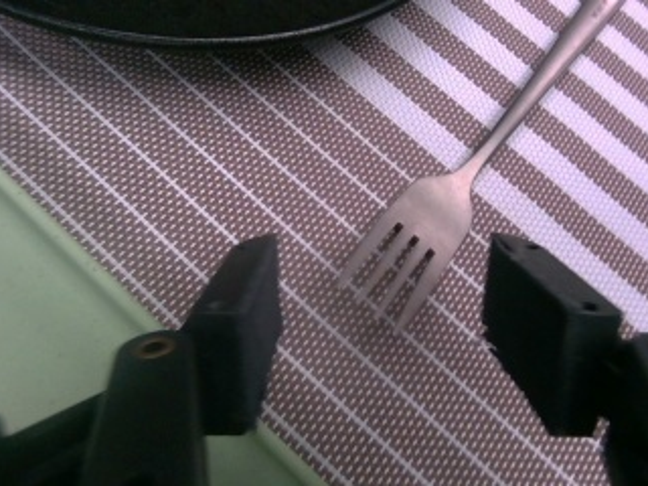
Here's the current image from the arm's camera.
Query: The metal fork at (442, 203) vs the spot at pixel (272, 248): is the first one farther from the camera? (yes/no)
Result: Yes
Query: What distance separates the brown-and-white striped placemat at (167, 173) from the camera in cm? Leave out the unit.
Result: 12.2
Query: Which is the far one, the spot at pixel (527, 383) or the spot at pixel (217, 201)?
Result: spot at pixel (217, 201)
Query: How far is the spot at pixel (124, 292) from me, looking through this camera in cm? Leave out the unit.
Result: 10.7
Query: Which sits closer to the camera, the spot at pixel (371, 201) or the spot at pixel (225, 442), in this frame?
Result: spot at pixel (225, 442)
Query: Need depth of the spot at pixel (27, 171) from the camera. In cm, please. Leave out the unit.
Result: 11.7
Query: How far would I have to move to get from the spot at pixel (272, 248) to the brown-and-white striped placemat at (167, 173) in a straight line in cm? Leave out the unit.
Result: 4.9
